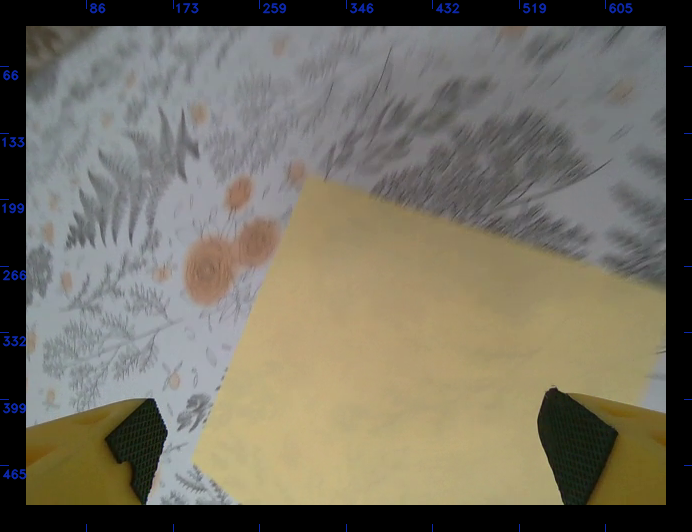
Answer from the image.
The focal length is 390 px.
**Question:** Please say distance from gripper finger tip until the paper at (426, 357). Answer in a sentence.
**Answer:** It measures 113 mm.

